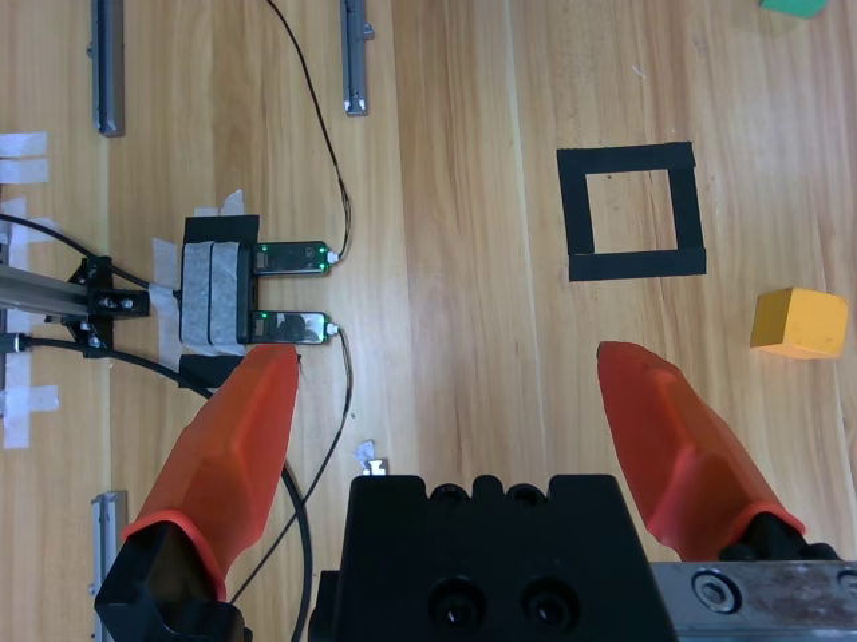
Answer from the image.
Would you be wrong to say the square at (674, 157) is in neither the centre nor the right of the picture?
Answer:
yes
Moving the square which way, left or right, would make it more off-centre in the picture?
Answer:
right
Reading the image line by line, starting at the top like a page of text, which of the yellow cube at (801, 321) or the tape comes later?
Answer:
the yellow cube
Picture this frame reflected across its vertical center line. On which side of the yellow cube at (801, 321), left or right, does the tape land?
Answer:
right
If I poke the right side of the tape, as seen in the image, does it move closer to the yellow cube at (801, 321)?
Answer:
no
